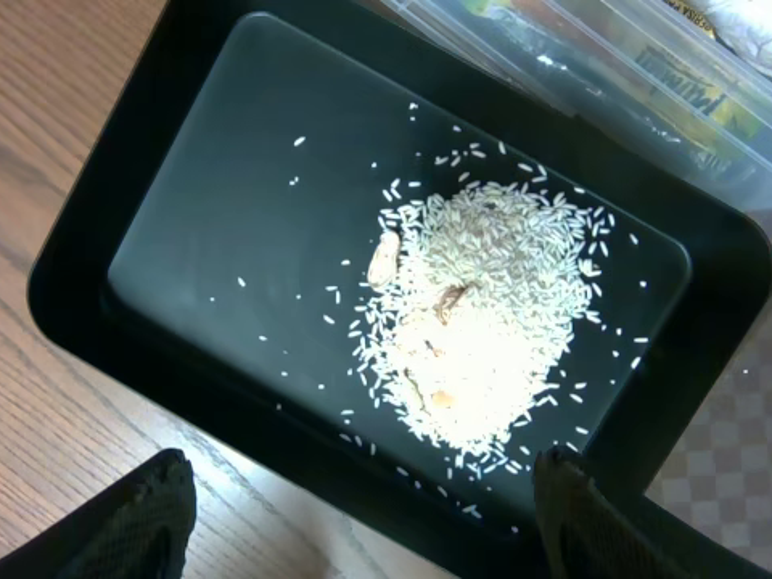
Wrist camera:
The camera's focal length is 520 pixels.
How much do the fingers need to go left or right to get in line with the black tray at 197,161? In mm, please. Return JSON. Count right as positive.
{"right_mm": -79}
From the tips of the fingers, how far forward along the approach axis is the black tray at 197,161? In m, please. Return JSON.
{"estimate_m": 0.186}
